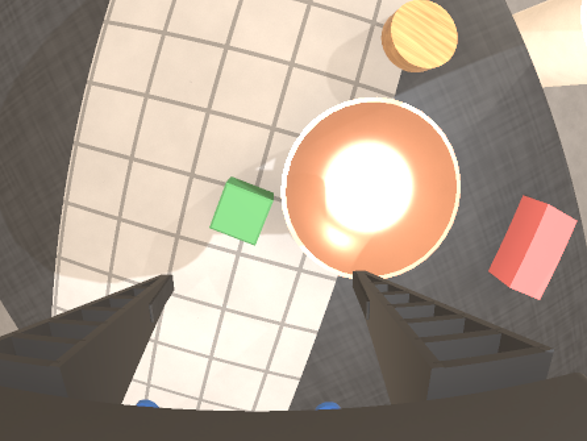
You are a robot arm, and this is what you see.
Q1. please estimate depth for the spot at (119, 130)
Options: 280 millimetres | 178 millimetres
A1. 280 millimetres

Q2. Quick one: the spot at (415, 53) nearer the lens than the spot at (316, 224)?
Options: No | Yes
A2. Yes

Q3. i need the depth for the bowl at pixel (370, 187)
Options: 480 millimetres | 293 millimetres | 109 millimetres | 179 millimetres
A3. 293 millimetres

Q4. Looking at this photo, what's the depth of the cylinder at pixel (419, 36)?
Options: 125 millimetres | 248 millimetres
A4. 248 millimetres

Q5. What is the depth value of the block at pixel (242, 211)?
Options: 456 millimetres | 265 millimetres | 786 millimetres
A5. 265 millimetres

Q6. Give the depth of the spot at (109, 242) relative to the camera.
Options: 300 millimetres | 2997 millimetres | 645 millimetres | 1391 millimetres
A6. 300 millimetres

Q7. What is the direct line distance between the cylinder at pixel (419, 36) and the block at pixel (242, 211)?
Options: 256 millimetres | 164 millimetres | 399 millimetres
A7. 164 millimetres

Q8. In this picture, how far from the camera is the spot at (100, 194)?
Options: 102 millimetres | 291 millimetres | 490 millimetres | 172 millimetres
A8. 291 millimetres

